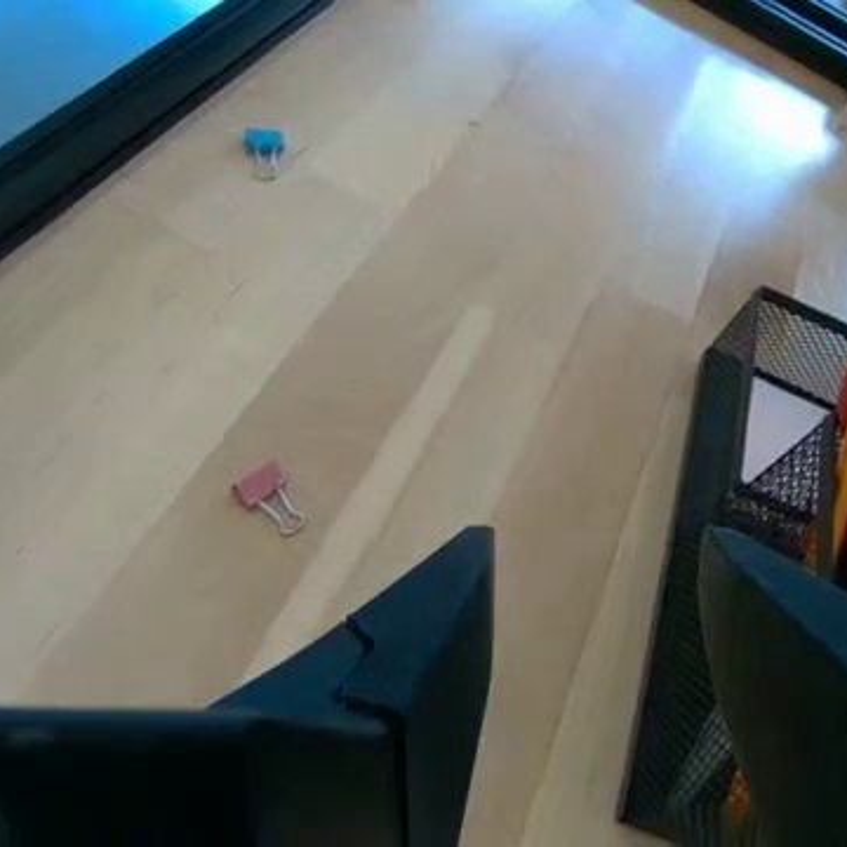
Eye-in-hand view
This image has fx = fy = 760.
How far are the fingers' ends from the pink binder clip seen at 264,492?
0.173m.

Operator question: is the blue binder clip seen at 264,149 to the gripper's left in this view? Reply YES or NO.
YES.

What distance along the pointing axis separates the jaws from the blue binder clip seen at 264,149?
0.255m.

